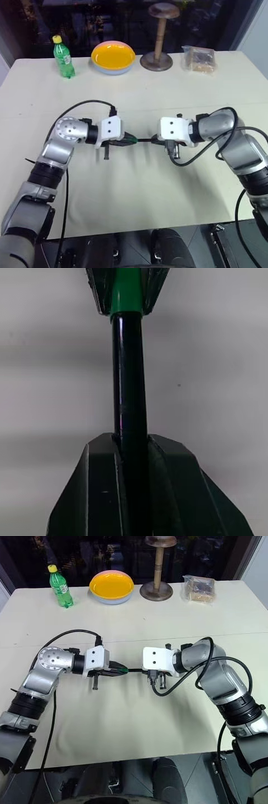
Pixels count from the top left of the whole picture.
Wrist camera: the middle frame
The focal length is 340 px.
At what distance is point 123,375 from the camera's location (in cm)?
9.7

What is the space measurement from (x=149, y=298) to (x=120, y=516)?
2.57 inches

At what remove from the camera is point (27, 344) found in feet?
0.534

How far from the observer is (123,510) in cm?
6.4

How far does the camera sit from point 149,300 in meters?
0.102

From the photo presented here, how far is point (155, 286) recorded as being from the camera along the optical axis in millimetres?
101

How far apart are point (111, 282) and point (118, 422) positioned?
0.042 metres

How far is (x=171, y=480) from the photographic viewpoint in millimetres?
70

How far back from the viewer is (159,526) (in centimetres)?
7.5

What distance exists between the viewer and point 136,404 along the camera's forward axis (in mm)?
95

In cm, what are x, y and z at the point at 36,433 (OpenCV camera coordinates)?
(-4.7, 1.5, 15.5)

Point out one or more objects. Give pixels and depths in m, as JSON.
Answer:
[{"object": "thin dark pen-like marker", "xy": [130, 381], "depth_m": 0.096}]

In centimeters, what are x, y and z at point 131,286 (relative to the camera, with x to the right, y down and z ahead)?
(-0.1, -3.4, 10.1)
